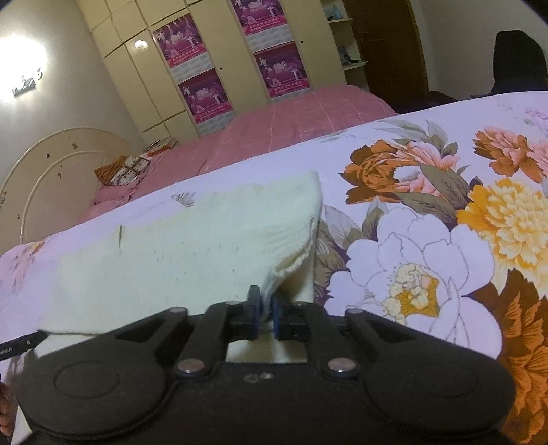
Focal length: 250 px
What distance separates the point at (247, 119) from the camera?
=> 65.3in
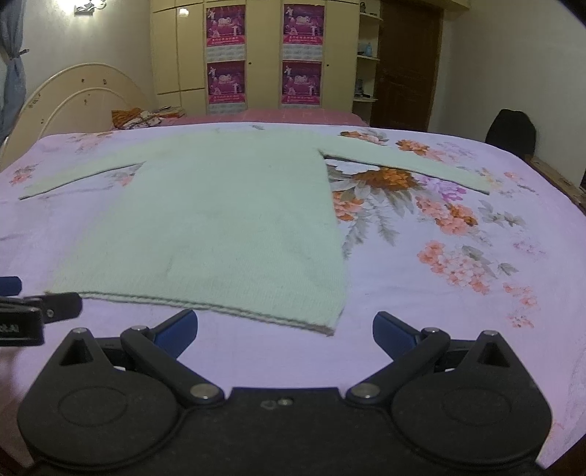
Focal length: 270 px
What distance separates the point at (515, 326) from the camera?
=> 8.0in
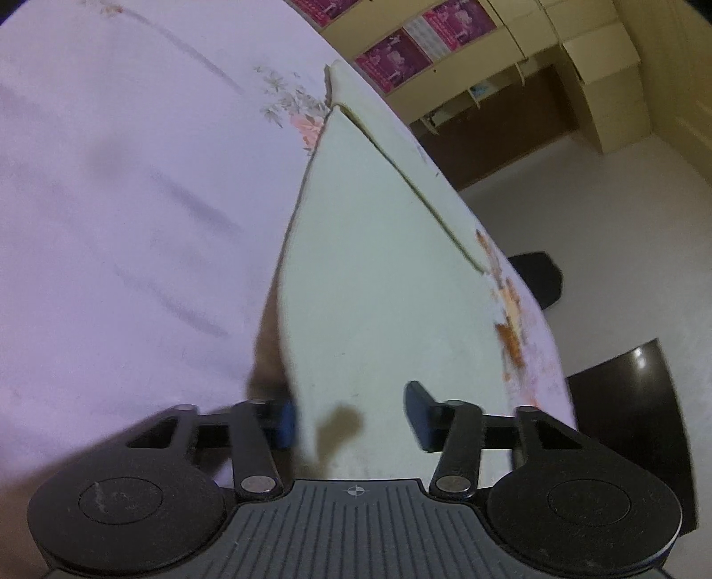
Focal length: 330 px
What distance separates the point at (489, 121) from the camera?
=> 115.7in
